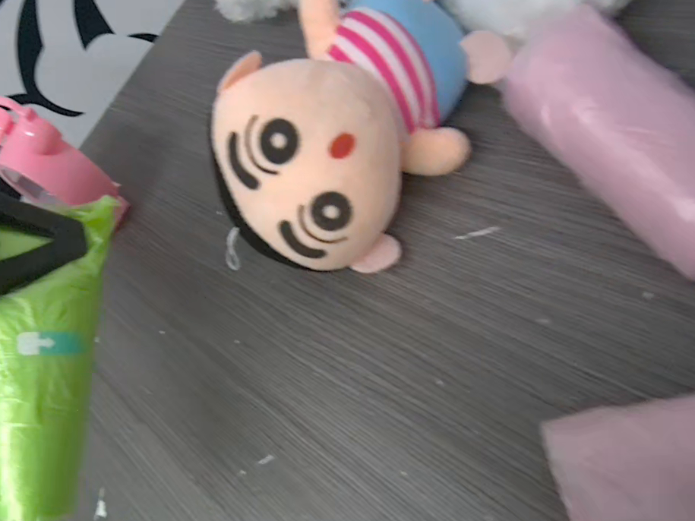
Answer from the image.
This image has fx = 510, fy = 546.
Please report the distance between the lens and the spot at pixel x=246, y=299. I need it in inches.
14.1 inches.

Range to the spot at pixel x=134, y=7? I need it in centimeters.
61.1 centimeters.

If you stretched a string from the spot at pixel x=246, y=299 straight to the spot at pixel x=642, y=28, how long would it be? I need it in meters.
0.271 meters.

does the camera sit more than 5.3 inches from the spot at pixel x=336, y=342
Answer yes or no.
Yes.

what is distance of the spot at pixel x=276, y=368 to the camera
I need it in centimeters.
32.5 centimeters.

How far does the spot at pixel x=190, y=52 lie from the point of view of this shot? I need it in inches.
21.2 inches.

